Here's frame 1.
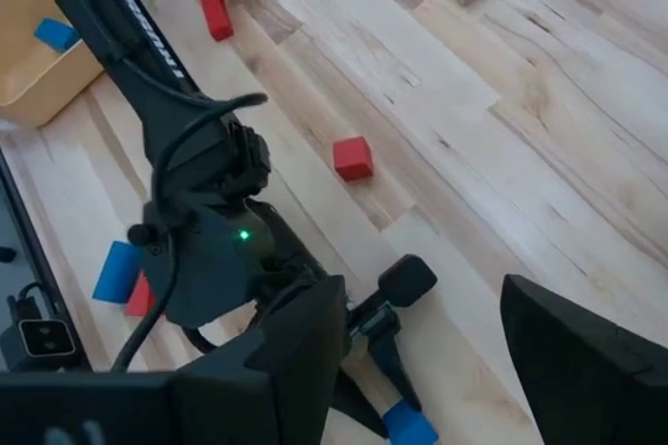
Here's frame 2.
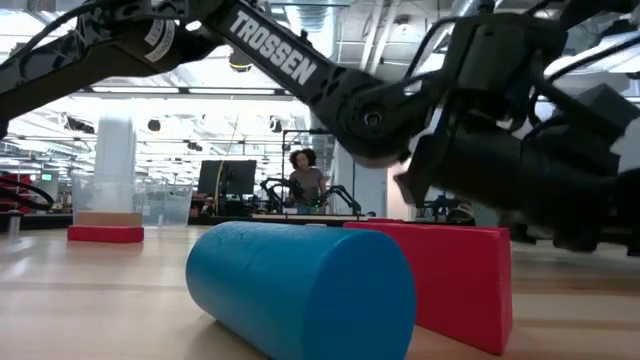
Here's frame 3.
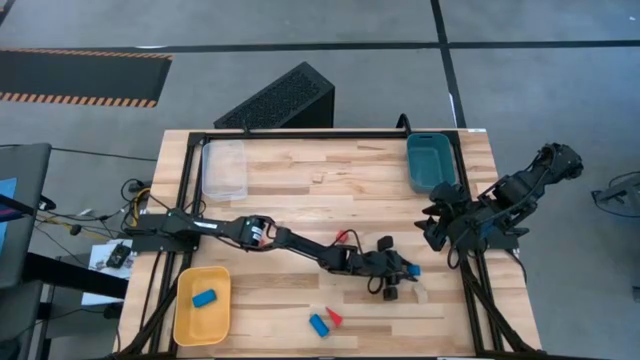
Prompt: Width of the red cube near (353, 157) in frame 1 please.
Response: About 3.6cm

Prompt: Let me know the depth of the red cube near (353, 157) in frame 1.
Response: About 37.5cm

